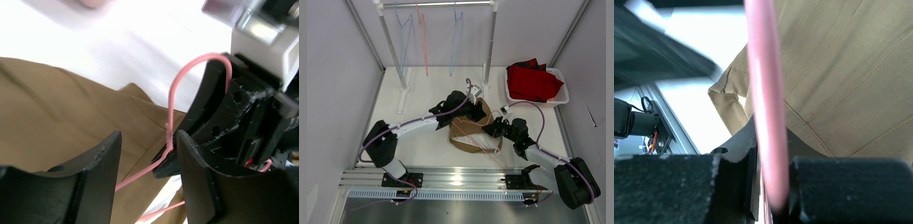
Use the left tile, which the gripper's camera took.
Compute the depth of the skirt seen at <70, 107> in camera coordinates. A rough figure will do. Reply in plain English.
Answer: In camera coordinates, the skirt seen at <70, 107> has a depth of 24 cm.
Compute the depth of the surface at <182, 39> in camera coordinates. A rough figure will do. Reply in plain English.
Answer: In camera coordinates, the surface at <182, 39> has a depth of 38 cm.
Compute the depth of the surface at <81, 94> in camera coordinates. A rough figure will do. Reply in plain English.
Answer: In camera coordinates, the surface at <81, 94> has a depth of 26 cm.
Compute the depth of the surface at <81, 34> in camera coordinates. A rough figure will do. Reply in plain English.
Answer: In camera coordinates, the surface at <81, 34> has a depth of 31 cm.
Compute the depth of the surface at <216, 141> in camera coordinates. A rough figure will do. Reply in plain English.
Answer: In camera coordinates, the surface at <216, 141> has a depth of 15 cm.
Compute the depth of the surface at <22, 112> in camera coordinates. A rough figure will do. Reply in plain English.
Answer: In camera coordinates, the surface at <22, 112> has a depth of 22 cm.
